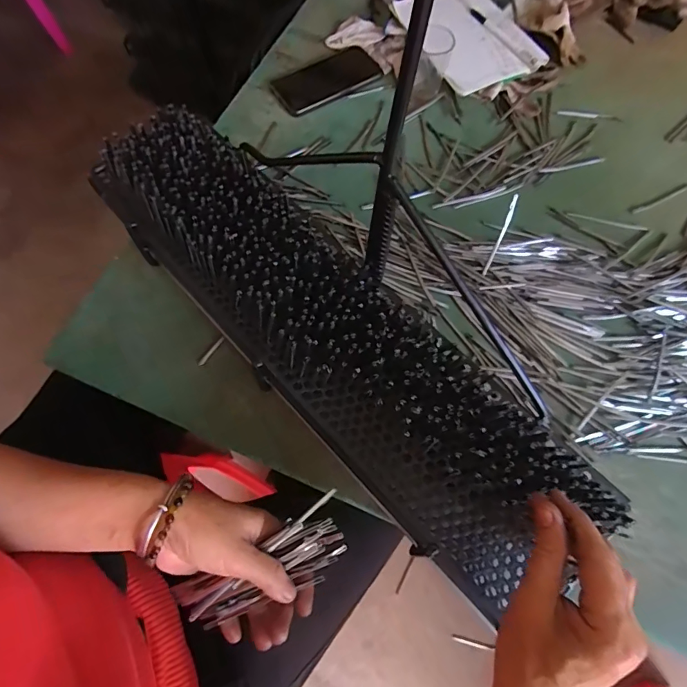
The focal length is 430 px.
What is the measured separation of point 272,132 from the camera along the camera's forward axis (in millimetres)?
615

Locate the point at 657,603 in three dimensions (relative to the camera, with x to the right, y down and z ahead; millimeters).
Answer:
(295, 244, 402)

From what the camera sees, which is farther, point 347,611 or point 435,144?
point 435,144

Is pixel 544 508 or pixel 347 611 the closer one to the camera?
pixel 544 508

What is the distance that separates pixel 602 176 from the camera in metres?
0.60

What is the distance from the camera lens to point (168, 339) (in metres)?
0.48

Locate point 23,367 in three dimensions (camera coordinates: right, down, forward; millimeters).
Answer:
(-939, 70, 1256)

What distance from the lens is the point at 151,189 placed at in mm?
418

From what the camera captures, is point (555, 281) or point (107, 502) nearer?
point (107, 502)

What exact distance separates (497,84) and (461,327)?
15.79 inches

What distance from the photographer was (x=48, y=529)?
29.8 centimetres

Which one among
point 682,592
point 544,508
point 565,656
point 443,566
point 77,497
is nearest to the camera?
point 565,656

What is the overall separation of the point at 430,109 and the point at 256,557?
24.72 inches

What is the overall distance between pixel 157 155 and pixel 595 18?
75.7cm

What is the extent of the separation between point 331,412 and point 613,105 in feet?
2.15

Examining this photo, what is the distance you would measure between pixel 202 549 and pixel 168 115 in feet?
1.41

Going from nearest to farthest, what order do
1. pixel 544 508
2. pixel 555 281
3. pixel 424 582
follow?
1. pixel 544 508
2. pixel 555 281
3. pixel 424 582

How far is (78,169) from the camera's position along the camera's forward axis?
1.31m

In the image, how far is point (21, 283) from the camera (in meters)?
1.27

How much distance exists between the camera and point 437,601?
90.1 cm

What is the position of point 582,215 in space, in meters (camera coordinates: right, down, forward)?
(0.322, -0.172, 0.576)

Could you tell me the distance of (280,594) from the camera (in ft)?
1.03

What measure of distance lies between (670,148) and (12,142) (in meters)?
1.76
